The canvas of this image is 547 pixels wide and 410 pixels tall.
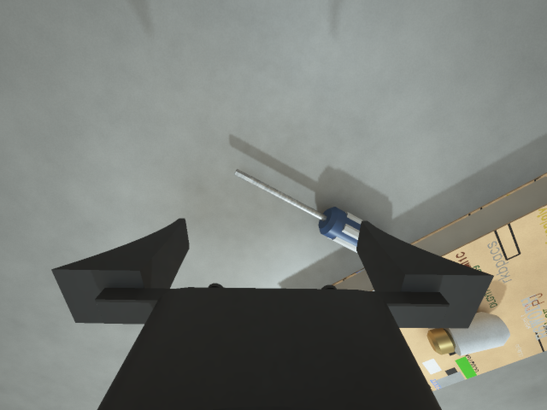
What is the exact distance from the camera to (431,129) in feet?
0.515

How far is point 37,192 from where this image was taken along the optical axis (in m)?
0.175

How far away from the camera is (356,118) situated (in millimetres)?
154

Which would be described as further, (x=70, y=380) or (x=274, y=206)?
(x=70, y=380)

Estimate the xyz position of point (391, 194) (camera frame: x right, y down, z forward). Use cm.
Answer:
(8.3, -0.8, 17.6)

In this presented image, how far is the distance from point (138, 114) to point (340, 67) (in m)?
0.124

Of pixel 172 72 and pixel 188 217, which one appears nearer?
pixel 172 72

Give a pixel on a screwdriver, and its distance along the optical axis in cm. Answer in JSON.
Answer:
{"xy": [330, 220], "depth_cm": 16.3}

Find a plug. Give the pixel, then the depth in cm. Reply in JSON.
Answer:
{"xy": [471, 338], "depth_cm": 17.5}

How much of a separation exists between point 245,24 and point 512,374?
1.344ft

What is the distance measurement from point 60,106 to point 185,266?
0.134 meters

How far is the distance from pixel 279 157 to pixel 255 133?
21 millimetres

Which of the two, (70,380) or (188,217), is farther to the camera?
(70,380)

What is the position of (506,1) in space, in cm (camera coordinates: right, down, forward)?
(12.1, -10.6, 13.0)

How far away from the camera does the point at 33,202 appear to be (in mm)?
178

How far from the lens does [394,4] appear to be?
0.427 feet

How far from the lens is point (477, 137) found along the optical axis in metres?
0.159

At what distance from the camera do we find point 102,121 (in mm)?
155

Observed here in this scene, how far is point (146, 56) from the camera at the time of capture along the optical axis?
5.51 inches
